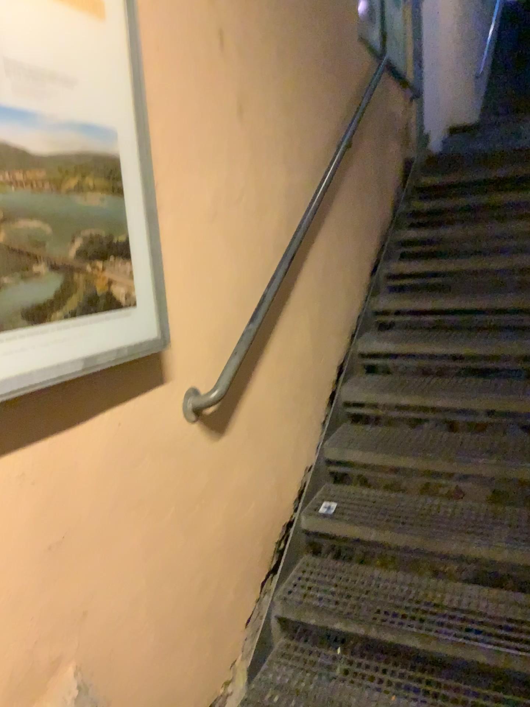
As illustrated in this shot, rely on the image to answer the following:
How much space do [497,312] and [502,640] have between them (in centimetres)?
152

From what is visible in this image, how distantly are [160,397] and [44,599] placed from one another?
54 cm

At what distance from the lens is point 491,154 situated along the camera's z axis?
390 cm

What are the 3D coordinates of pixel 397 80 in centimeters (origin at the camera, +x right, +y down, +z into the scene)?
(87, -174, 383)

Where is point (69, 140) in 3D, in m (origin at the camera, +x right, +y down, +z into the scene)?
(-0.38, -0.40, 1.14)

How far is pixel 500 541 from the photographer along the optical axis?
1.97m

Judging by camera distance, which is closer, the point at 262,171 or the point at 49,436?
the point at 49,436

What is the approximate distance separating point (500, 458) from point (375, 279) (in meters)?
1.32

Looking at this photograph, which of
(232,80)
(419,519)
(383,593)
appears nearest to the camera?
(232,80)

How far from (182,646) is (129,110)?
1391 millimetres

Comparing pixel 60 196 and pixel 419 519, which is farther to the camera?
pixel 419 519

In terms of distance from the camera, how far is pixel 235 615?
1893 millimetres

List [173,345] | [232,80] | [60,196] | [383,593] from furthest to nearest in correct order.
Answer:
1. [383,593]
2. [232,80]
3. [173,345]
4. [60,196]

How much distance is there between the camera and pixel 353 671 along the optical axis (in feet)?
6.00

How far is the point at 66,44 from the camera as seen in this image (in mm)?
1125

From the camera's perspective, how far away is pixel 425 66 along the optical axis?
443 cm

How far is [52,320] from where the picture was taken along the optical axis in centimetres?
113

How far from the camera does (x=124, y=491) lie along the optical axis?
54.8 inches

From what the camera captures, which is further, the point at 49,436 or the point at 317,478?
the point at 317,478

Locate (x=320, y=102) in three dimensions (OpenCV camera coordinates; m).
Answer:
(0.25, -1.07, 2.57)

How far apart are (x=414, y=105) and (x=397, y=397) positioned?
2794 millimetres

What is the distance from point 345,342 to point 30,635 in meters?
1.95

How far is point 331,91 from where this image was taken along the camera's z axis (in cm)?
269
